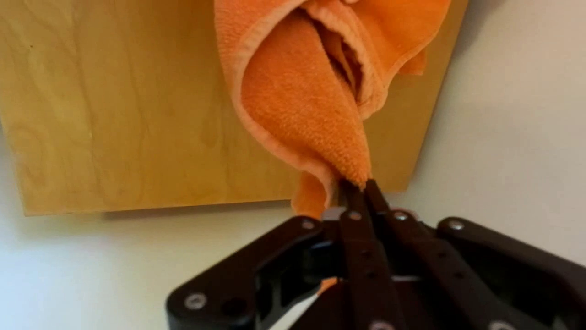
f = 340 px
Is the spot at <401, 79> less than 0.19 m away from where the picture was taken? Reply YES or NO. NO
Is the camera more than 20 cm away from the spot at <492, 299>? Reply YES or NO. NO
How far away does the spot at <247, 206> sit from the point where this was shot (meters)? 0.461 m
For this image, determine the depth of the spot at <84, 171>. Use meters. 0.349 m
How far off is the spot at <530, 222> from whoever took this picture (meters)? 0.345 m
